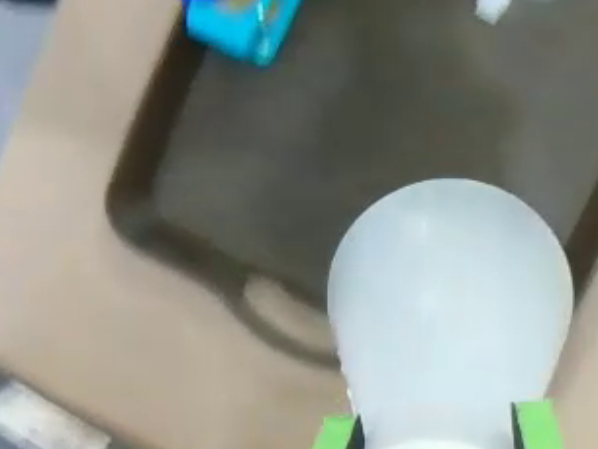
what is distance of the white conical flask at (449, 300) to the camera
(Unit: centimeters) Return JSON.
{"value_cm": 18.2}

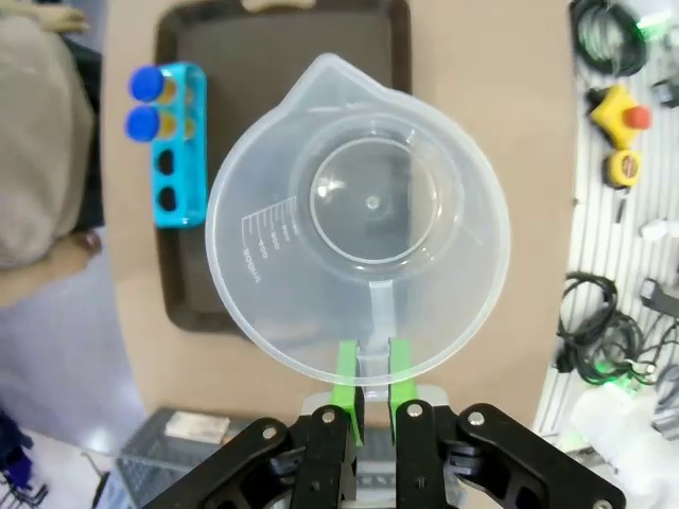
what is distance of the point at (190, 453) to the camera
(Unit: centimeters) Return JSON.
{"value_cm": 41.5}

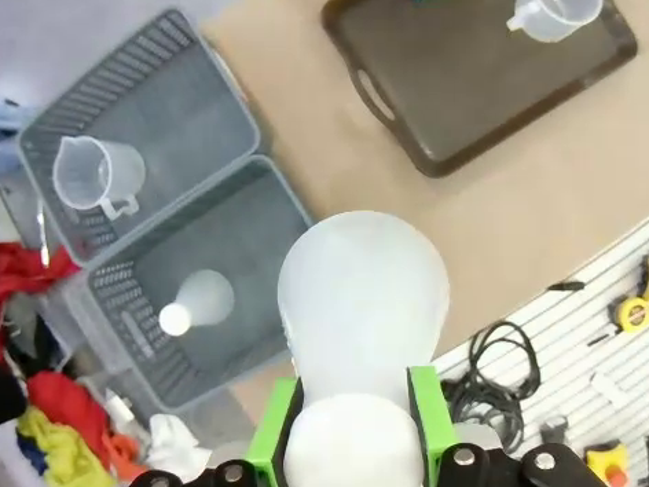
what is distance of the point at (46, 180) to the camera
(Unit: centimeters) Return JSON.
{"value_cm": 62.8}

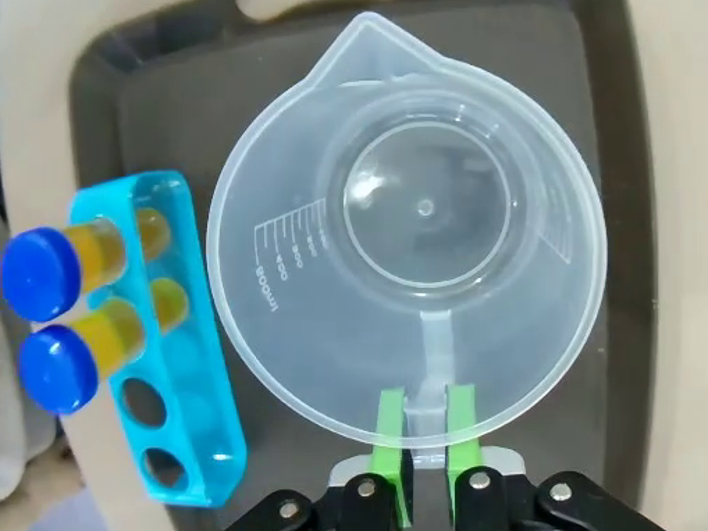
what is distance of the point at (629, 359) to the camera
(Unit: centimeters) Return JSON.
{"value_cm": 23.0}

